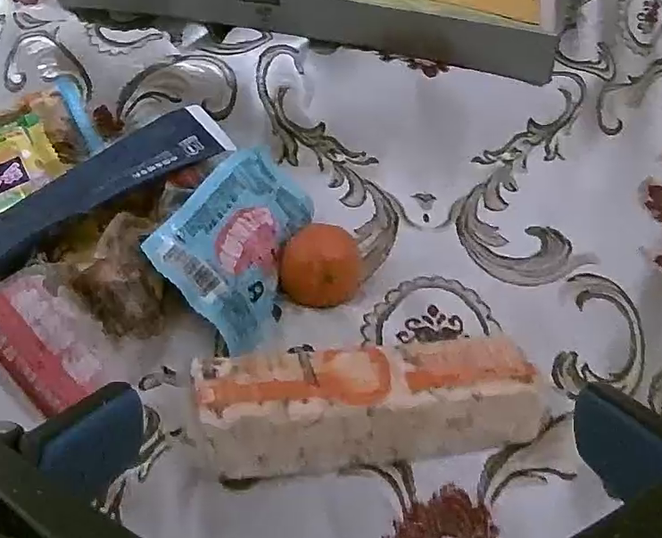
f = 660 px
How far is the spot at (314, 66) from me, looking through this camera?
(1) 0.56 m
(2) 0.38 m
(2) 0.38 m
What's the z-distance of the spot at (415, 14) from the camera?
(1) 0.62 m
(2) 0.36 m
(3) 1.07 m
(2) 0.36 m
What's the distance from my viewpoint to the spot at (559, 98)?
(1) 0.38 m
(2) 0.82 m
(3) 0.08 m
(4) 0.17 m
(1) 0.38 m
What is the Euclidean distance between the spot at (359, 391) and the spot at (415, 14)?
(1) 0.08 m
(2) 0.24 m
(3) 0.14 m
(4) 0.05 m
(2) 0.24 m
Does the camera see the spot at (359, 391) at a greater distance than the spot at (492, 146)?
(1) Yes
(2) No
(2) No
